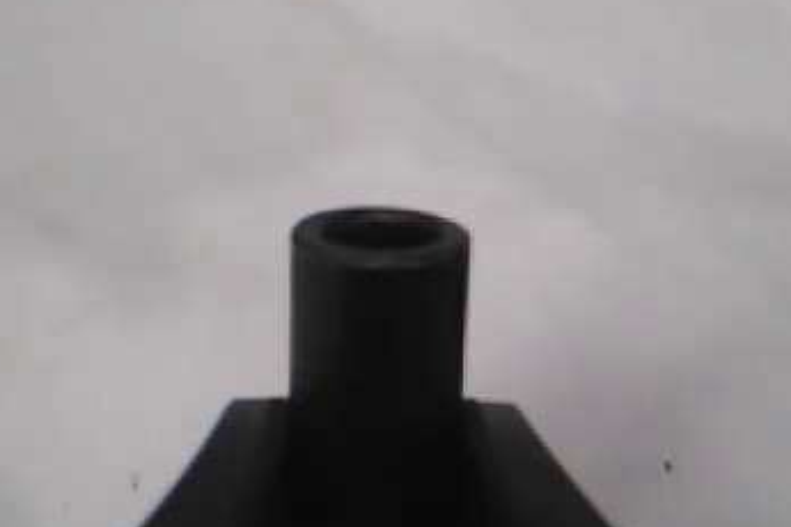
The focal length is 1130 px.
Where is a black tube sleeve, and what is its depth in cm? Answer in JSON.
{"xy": [379, 342], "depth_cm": 10.6}
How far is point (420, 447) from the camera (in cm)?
11.0
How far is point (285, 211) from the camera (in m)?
0.33
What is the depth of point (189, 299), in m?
0.29
